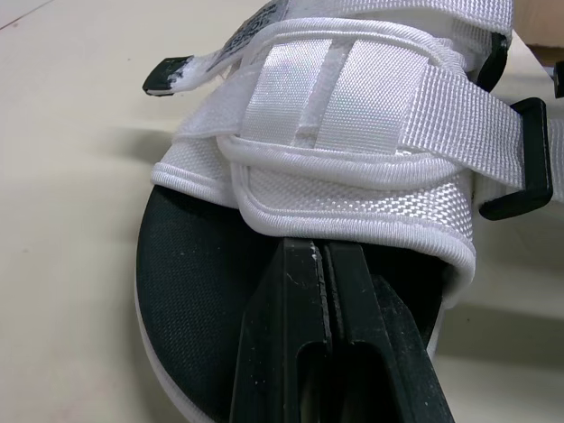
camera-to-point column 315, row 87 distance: 0.090 meters
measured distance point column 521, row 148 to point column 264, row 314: 0.081 meters
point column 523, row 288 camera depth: 0.131 meters
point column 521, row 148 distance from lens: 0.094 meters
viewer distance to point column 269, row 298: 0.066 meters
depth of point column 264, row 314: 0.064 meters
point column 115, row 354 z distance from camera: 0.113 meters
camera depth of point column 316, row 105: 0.088 meters
